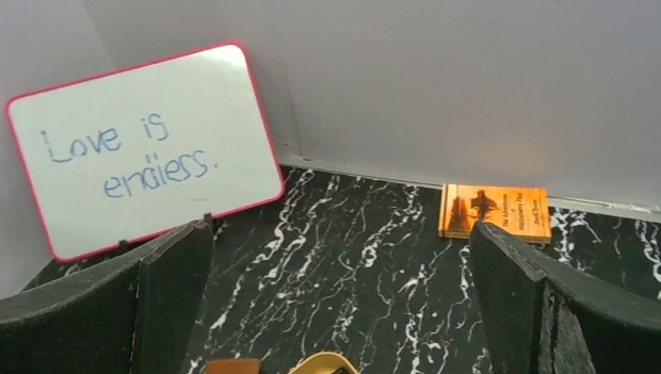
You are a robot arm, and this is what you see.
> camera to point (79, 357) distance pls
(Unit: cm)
8.2 cm
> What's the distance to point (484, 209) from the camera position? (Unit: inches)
30.1 in
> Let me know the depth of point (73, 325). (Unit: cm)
8.1 cm
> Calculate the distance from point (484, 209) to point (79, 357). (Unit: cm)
74.7 cm
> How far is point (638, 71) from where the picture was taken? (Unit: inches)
23.9 in
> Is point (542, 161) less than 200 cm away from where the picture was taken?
yes
